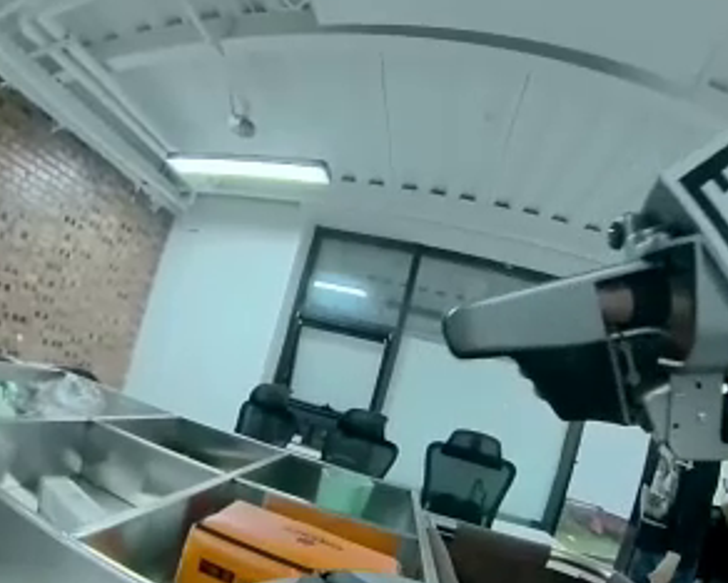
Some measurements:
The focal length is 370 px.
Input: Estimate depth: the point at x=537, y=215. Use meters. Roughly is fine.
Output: 2.91 meters
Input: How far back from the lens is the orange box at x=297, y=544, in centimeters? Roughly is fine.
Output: 22 centimeters
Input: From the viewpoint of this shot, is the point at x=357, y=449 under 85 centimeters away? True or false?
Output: false
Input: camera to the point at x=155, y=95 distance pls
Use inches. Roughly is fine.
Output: 92 inches
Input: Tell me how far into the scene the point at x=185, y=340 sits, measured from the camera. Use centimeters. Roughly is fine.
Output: 297 centimeters
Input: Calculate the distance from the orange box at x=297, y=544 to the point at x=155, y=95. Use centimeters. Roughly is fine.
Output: 299 centimeters
